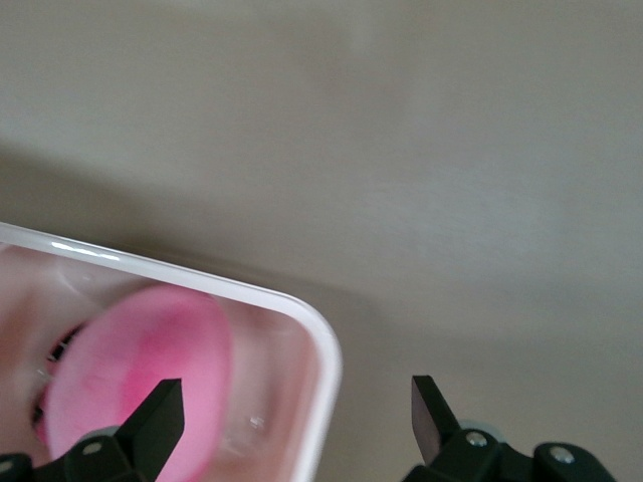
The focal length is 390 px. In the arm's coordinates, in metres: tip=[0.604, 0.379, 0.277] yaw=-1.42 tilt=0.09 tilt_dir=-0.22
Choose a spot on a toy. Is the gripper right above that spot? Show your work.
Toy: pixel (131, 372)
Where the gripper would land: (302, 316)
Gap right in the image ≈ -0.139 m
Gap up in the image ≈ -0.048 m
Image right, in the arm's axes = (cos(yaw), sin(yaw)) = (cos(-1.42), sin(-1.42)) = (0.150, -0.989)
Image up, in the arm's axes = (-sin(yaw), cos(yaw)) = (0.989, 0.150)
Move = gap right * image right + gap up * image up = -0.139 * (0.150, -0.989) + (-0.048) * (0.989, 0.150) = (-0.068, 0.130) m
Goal = tip + move = (0.604, 0.379) + (-0.068, 0.130) = (0.536, 0.509) m
Distance to move = sqrt((-0.068)^2 + 0.130^2) = 0.147 m
Lined up (within 0.02 m)? 0.147 >= 0.02, so no
